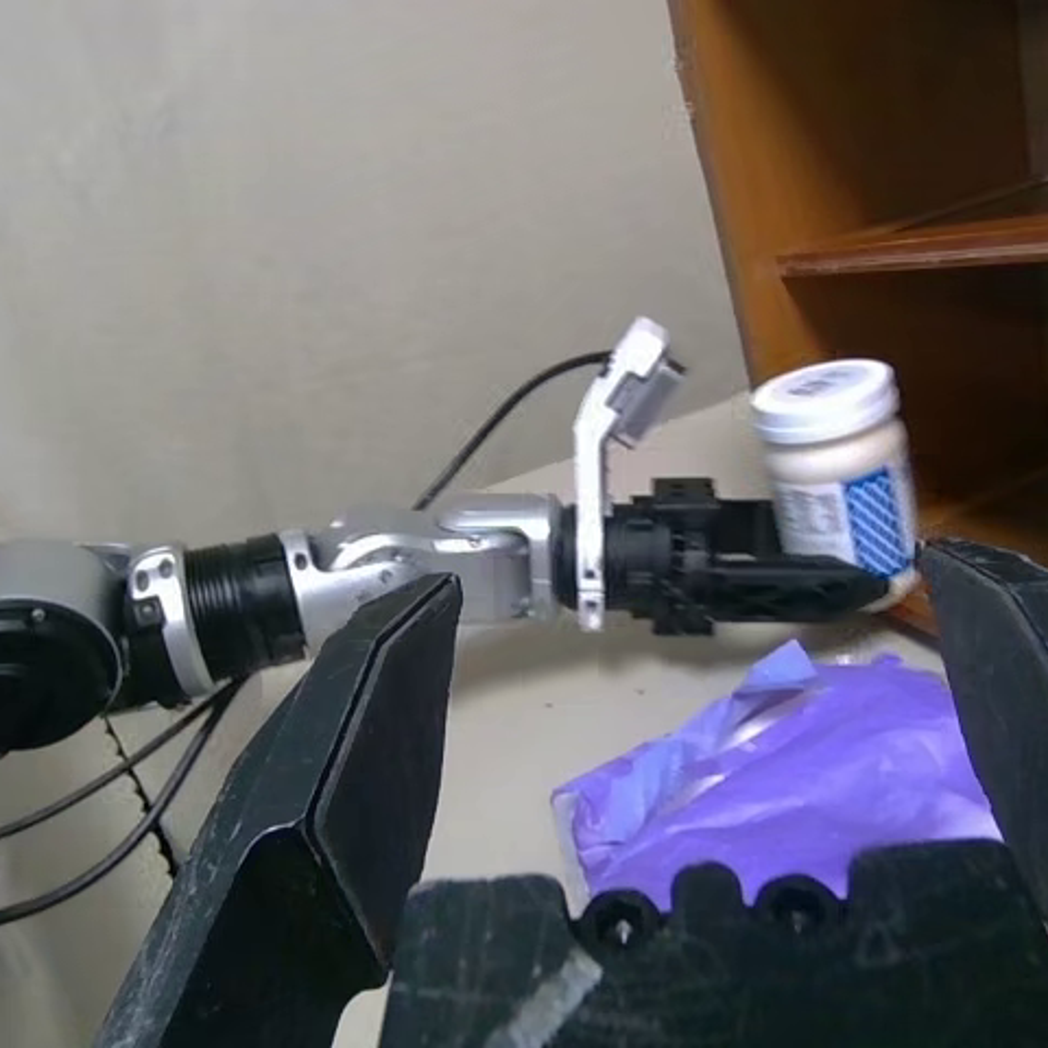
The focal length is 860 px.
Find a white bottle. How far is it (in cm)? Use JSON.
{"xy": [832, 431], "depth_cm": 33.5}
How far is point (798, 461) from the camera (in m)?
0.345
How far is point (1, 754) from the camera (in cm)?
31.4
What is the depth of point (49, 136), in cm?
82.3
